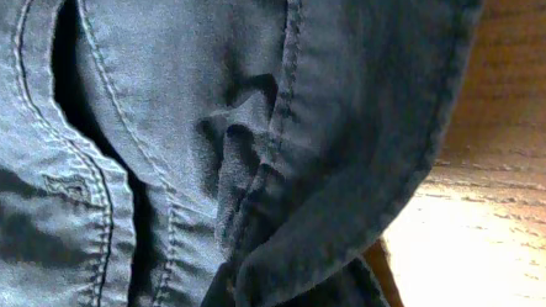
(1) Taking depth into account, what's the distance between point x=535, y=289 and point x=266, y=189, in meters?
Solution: 0.064 meters
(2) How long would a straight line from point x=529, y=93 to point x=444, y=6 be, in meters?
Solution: 0.023 meters
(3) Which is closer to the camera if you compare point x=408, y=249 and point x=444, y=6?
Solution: Point x=444, y=6
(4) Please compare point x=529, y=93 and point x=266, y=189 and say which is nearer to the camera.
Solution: Point x=529, y=93
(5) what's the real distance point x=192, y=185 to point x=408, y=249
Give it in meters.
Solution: 0.057 meters
